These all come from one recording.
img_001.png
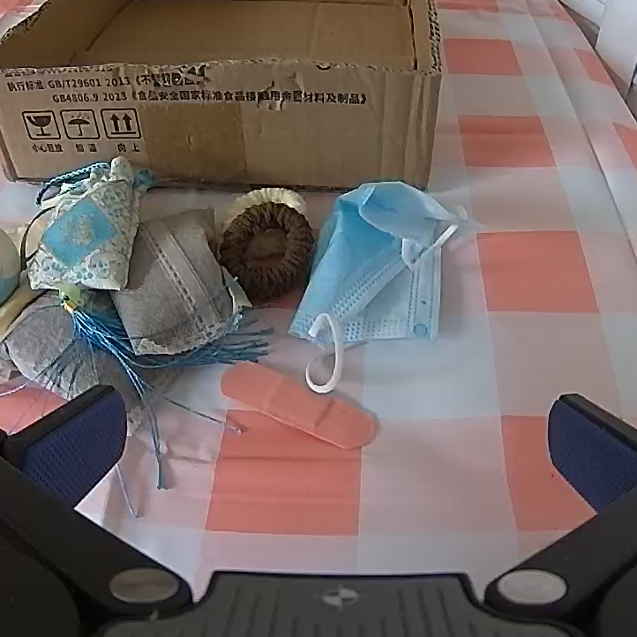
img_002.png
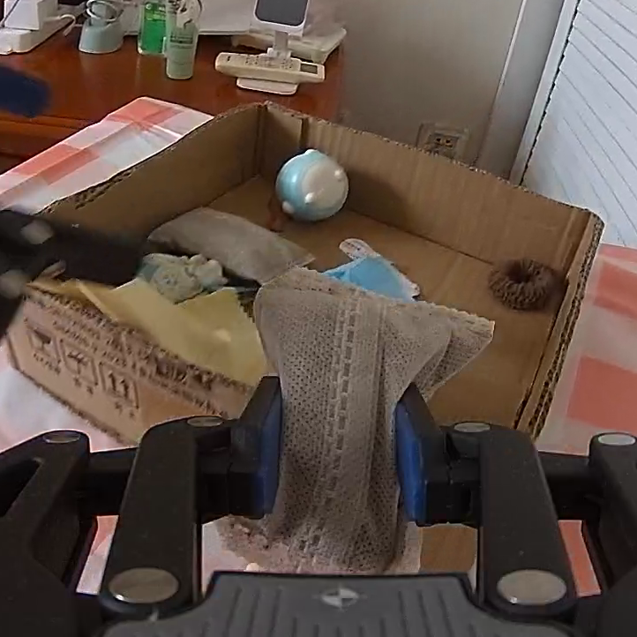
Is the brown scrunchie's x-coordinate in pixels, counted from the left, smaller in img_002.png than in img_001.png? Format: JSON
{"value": "no"}
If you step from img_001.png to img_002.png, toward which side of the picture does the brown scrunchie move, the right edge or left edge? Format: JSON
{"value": "right edge"}
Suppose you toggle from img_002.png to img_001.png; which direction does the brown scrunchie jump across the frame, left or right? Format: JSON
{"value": "left"}
